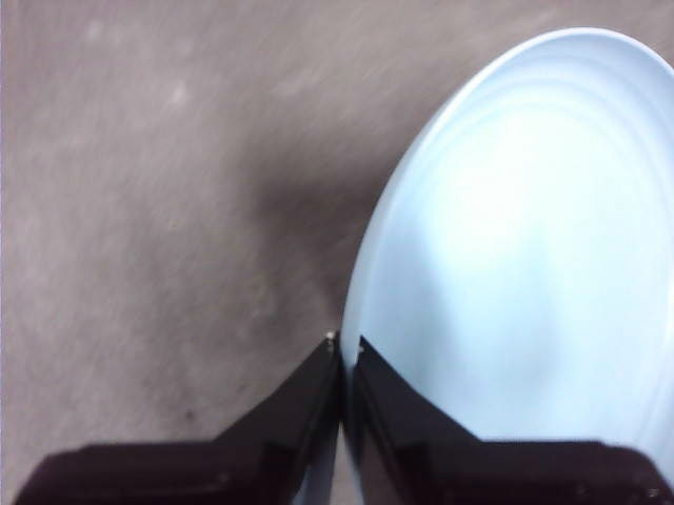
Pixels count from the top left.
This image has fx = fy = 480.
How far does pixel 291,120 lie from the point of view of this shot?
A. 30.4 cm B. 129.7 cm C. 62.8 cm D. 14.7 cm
A. 30.4 cm

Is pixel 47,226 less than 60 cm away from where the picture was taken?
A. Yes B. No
A. Yes

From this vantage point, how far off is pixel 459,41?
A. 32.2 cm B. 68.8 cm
A. 32.2 cm

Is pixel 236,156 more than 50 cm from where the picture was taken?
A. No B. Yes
A. No

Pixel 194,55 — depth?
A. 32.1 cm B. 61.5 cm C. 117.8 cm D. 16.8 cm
A. 32.1 cm

